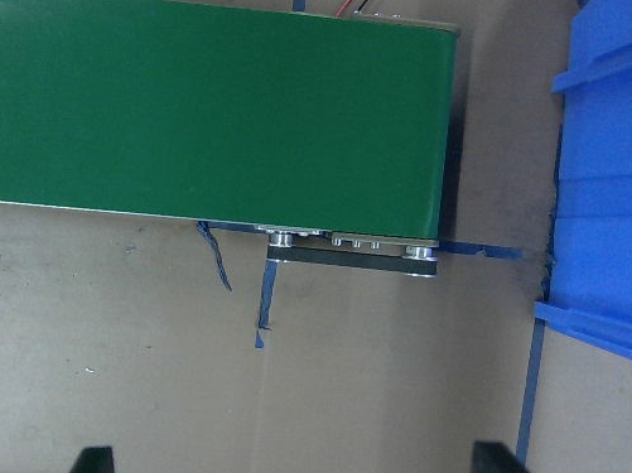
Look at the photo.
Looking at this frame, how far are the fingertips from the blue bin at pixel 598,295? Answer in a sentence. The blue bin at pixel 598,295 lies roughly 36.7 centimeters from the fingertips.
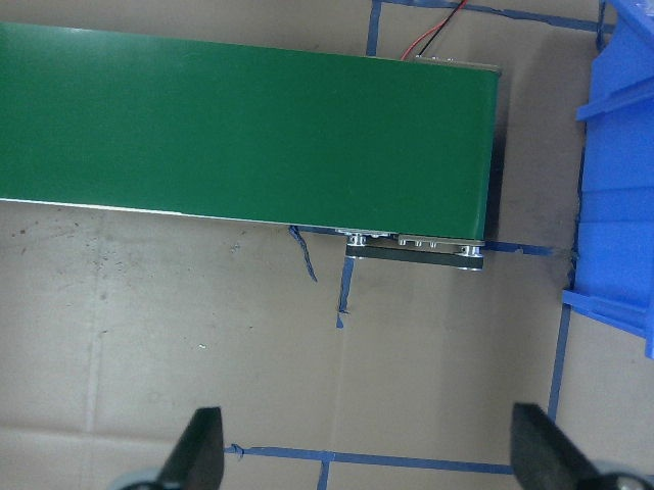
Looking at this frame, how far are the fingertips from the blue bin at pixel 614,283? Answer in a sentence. The blue bin at pixel 614,283 lies roughly 36.7 centimeters from the fingertips.
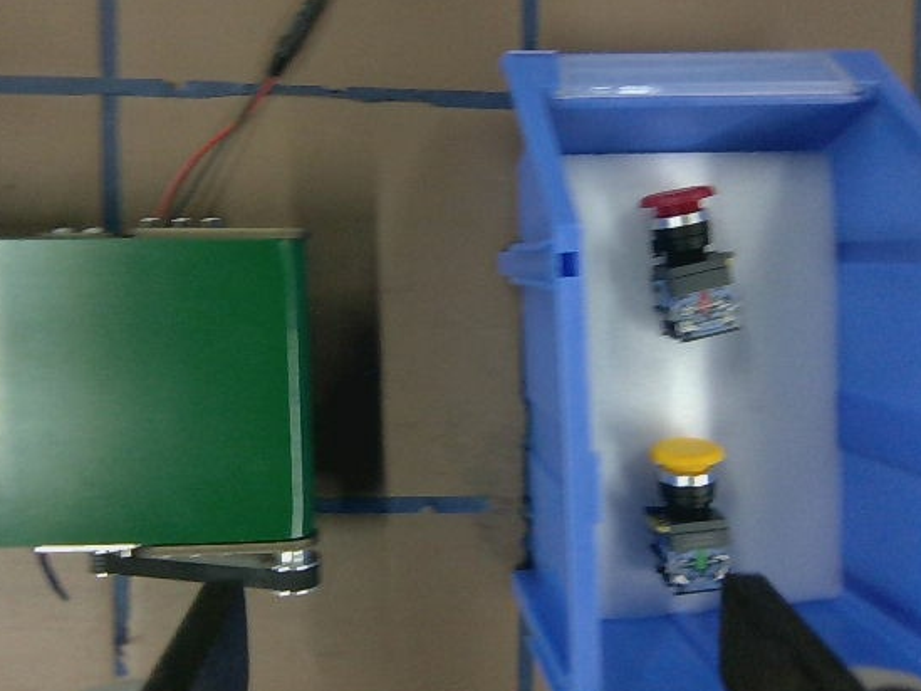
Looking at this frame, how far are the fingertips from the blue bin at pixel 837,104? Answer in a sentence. The blue bin at pixel 837,104 lies roughly 35.9 centimeters from the fingertips.
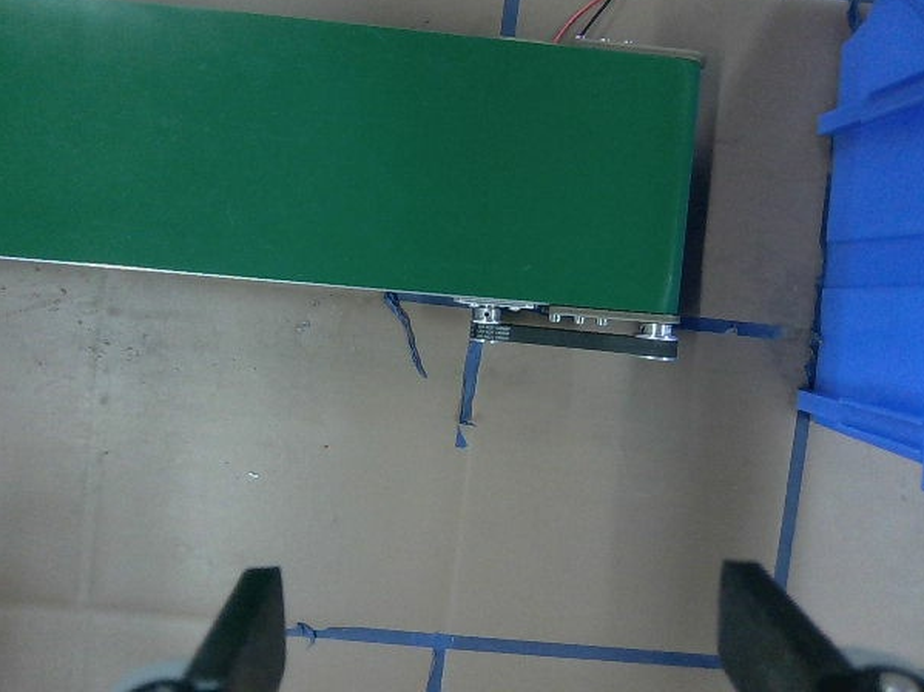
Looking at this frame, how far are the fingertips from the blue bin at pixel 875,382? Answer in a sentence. The blue bin at pixel 875,382 lies roughly 36.7 centimeters from the fingertips.
